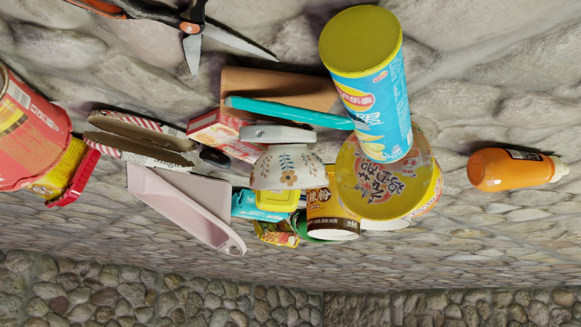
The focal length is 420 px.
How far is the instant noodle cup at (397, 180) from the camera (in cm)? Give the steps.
Endpoints: (334, 171), (441, 171)
Real size ≈ 15.1 cm
Size in the image = 441 - 334 = 107 px
Depth = focal length * real size / size in the image = 420 * 15.1 / 107 = 59.3 cm
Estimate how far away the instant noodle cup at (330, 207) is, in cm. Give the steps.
Endpoints: (333, 164), (333, 240)
Real size ≈ 13.8 cm
Size in the image = 240 - 164 = 76 px
Depth = focal length * real size / size in the image = 420 * 13.8 / 76 = 76.3 cm
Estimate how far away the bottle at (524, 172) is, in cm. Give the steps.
Endpoints: (466, 169), (569, 169)
Real size ≈ 15.3 cm
Size in the image = 569 - 466 = 103 px
Depth = focal length * real size / size in the image = 420 * 15.3 / 103 = 62.4 cm
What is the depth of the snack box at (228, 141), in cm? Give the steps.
Endpoints: (190, 120), (265, 152)
Real size ≈ 12.2 cm
Size in the image = sqrt((265 - 190)^2 + (152 - 120)^2) = 82 px
Depth = focal length * real size / size in the image = 420 * 12.2 / 82 = 62.5 cm
